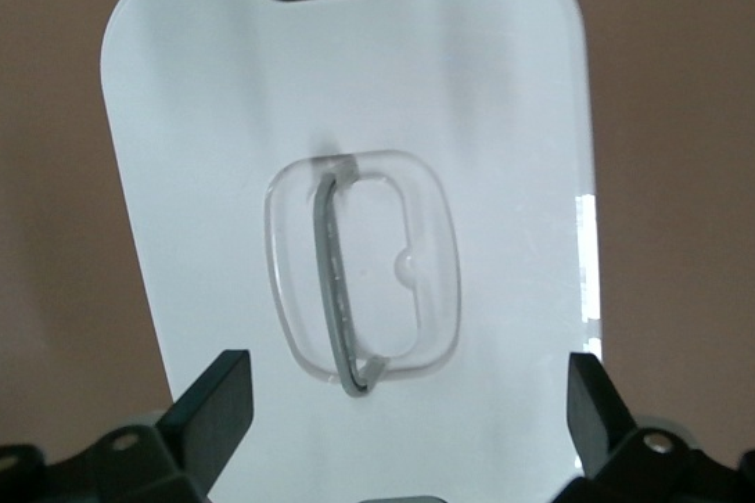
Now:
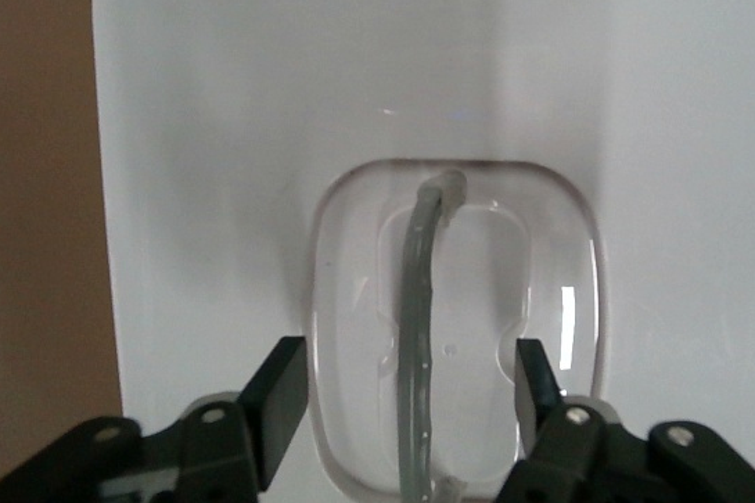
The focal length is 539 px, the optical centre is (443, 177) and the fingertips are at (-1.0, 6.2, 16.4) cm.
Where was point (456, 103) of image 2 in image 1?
[342, 119]
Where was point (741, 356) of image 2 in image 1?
[542, 253]
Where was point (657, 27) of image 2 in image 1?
[453, 61]
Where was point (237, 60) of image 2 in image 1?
[203, 109]
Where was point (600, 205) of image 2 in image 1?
[441, 171]
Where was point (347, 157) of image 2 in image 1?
[280, 161]
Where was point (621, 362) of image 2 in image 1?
[470, 267]
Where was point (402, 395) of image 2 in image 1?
[326, 310]
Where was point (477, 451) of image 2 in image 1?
[392, 335]
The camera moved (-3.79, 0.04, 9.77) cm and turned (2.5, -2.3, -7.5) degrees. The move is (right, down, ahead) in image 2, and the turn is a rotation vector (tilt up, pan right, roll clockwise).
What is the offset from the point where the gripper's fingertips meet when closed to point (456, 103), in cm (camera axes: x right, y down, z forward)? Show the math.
Same point in image 1: (342, 119)
Lens distortion: small
Corrected for the turn = (342, 119) rotated by (-2.5, 2.3, 7.5) degrees = (371, 132)
Shift in x = 371 - 456 = -85 px
Pixels from centre = 371 - 443 = -72 px
Depth = (focal length · move right - pixels from centre · move ahead) / shift = (539 · (-3.79) - (-72) · 9.77) / (-85) = (-2042.81 - (-703.44)) / (-85) = -1339.37 / (-85) = 15.8 cm
Right of the camera = (x - centre x) · depth / focal length = (456 - 443) · 15.8 / 539 = 0.4 cm
Down from the camera = (y - centre y) · depth / focal length = (103 - 177) · 15.8 / 539 = -2.2 cm
Offset = (right, down, depth) - fingertips = (0.4, -2.2, 15.8) - (-1.0, 6.2, 16.4) = (1.4, -8.4, -0.6) cm
Is that point where the fingertips would close? no
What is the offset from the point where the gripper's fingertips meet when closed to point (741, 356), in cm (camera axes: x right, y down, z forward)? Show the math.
Same point in image 1: (542, 253)
Lens distortion: small
Corrected for the turn = (542, 253) rotated by (-2.5, 2.3, 7.5) degrees = (553, 292)
Shift in x = 553 - 741 = -188 px
Pixels from centre = 553 - 443 = 110 px
Depth = (focal length · move right - pixels from centre · move ahead) / shift = (539 · (-3.79) - 110 · 9.77) / (-188) = (-2042.81 - 1074.7) / (-188) = -3117.51 / (-188) = 16.6 cm
Right of the camera = (x - centre x) · depth / focal length = (741 - 443) · 16.6 / 539 = 9.2 cm
Down from the camera = (y - centre y) · depth / focal length = (356 - 177) · 16.6 / 539 = 5.5 cm
Offset = (right, down, depth) - fingertips = (9.2, 5.5, 16.6) - (-1.0, 6.2, 16.4) = (10.2, -0.7, 0.2) cm
Is that point where the fingertips would close? no
